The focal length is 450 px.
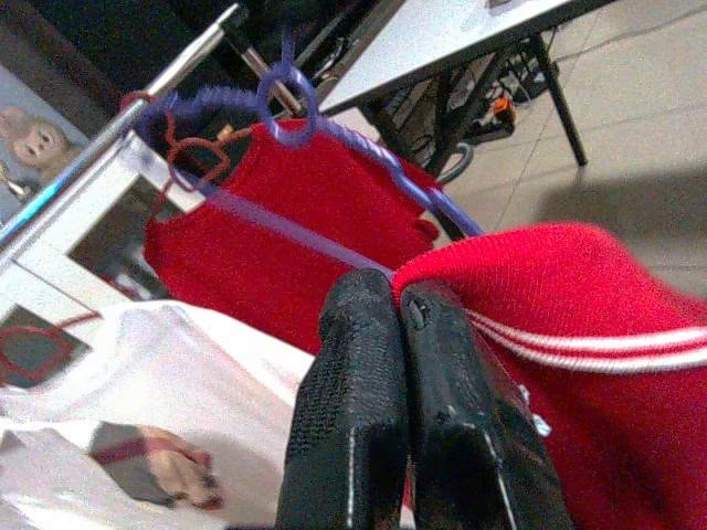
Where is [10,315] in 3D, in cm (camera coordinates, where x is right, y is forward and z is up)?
(-66.0, 84.6, -9.0)

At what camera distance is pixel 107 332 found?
0.447m

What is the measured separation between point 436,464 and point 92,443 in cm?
42.1

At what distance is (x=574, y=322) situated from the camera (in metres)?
0.090

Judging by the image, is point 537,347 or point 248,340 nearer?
point 537,347

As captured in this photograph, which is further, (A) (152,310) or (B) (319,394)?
(A) (152,310)

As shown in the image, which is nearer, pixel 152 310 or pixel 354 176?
pixel 152 310

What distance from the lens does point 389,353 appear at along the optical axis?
0.219 feet

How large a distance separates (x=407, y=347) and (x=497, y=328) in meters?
0.031

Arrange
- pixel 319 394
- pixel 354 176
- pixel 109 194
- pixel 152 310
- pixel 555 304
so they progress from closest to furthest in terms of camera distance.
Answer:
pixel 319 394, pixel 555 304, pixel 152 310, pixel 354 176, pixel 109 194

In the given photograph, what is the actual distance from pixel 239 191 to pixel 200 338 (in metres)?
0.217

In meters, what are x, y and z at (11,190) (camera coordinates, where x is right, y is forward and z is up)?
(-0.723, 0.927, 0.162)

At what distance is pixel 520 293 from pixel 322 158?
533 millimetres

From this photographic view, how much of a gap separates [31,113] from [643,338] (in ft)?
4.038

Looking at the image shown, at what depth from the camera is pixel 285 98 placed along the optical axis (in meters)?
0.665

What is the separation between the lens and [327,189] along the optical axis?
0.620 meters

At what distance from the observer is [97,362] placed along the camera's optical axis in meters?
0.460

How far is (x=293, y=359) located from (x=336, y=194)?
236 mm

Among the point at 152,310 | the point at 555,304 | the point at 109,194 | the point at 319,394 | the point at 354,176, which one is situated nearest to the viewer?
the point at 319,394

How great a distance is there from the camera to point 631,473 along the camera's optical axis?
96 millimetres

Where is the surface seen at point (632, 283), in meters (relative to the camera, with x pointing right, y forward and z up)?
(0.054, 0.088, -0.003)

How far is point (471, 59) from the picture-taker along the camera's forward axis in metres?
0.550

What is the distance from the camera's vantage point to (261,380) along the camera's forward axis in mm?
516
